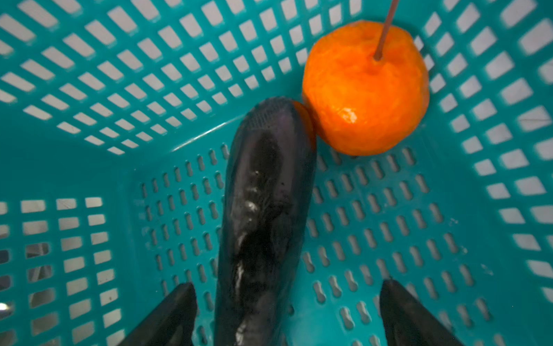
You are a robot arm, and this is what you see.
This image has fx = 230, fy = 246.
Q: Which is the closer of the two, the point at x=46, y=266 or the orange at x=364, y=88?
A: The orange at x=364, y=88 sits closer.
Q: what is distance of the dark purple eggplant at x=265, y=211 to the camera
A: 9.7 cm, roughly.
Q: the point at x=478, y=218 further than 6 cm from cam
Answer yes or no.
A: Yes.
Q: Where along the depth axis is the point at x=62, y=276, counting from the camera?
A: It's roughly 12.2 cm from the lens.
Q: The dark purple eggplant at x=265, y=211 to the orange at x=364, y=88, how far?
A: Straight line: 6.3 cm.
